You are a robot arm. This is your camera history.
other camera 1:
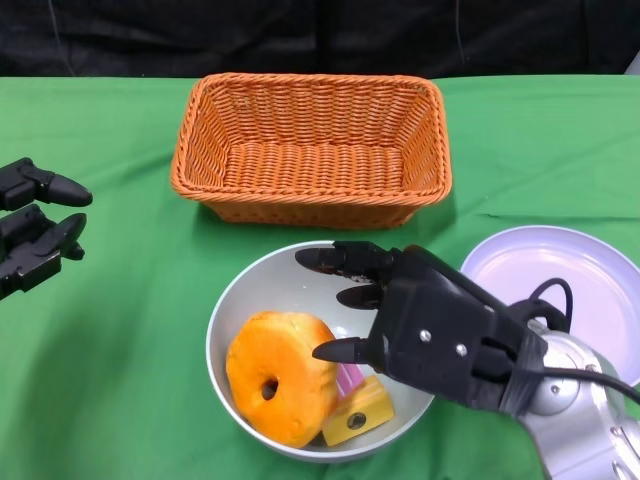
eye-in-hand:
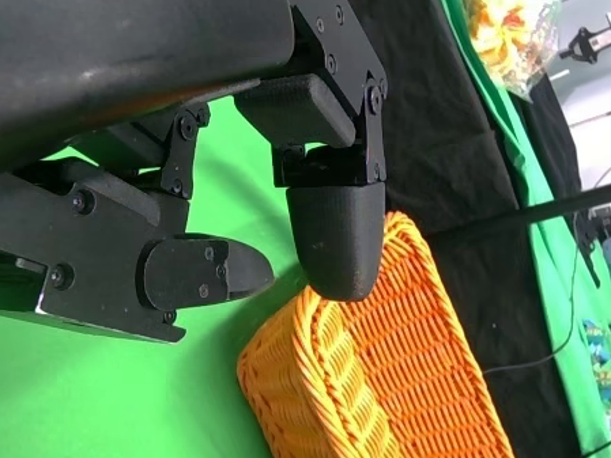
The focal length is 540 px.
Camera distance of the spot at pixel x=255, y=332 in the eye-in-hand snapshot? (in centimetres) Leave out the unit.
36.4
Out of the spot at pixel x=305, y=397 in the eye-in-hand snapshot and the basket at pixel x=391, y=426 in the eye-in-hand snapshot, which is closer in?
spot at pixel x=305, y=397 in the eye-in-hand snapshot
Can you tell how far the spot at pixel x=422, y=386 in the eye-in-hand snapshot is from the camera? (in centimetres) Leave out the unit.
43.3
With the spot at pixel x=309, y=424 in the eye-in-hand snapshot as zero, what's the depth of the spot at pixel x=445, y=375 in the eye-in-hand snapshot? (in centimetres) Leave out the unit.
14.0
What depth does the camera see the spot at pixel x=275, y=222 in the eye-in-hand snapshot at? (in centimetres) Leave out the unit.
41.1
